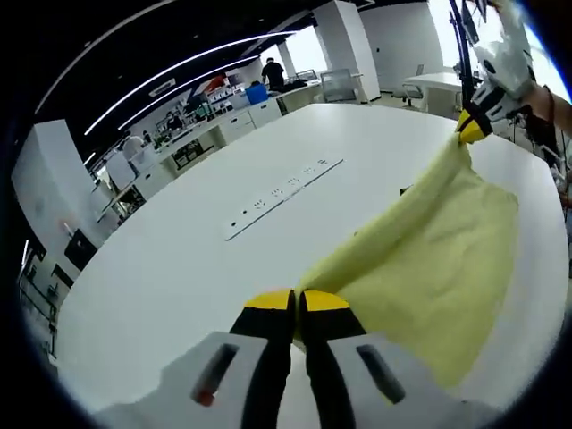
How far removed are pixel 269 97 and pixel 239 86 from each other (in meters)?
3.274

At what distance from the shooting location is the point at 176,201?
525mm

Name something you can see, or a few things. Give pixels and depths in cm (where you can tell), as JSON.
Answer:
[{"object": "white table", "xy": [179, 259], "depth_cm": 30.9}, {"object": "yellow cloth", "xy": [429, 259]}]

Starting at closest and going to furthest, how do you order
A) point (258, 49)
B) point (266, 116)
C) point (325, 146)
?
1. point (325, 146)
2. point (266, 116)
3. point (258, 49)

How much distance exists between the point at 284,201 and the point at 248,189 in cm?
12.0

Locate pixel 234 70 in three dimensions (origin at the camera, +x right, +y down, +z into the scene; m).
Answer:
(-2.180, -5.091, 5.223)

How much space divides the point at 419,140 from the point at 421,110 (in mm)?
1945

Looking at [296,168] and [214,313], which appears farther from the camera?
[296,168]

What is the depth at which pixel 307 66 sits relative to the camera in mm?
4485

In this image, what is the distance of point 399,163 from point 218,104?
5.941m

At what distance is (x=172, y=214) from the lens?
1.520 feet

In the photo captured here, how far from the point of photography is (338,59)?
3202 mm

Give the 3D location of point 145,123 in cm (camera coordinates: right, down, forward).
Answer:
(-496.3, -287.0, 429.7)

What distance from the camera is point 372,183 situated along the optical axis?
1.006ft

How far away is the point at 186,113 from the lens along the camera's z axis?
4670 mm

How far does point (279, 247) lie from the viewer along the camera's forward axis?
26.6cm

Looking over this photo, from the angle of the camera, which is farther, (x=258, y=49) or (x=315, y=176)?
(x=258, y=49)

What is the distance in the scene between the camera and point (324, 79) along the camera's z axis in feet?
7.574
